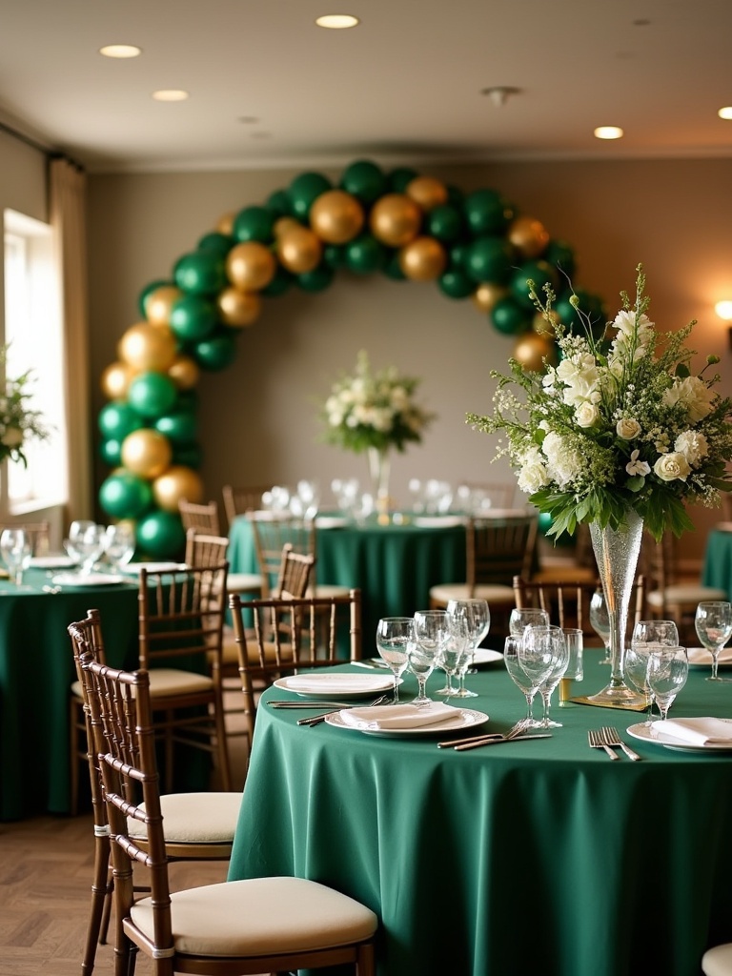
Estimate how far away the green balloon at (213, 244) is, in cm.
897.7
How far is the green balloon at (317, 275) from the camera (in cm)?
896.1
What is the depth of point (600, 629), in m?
3.201
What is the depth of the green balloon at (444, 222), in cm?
864.1
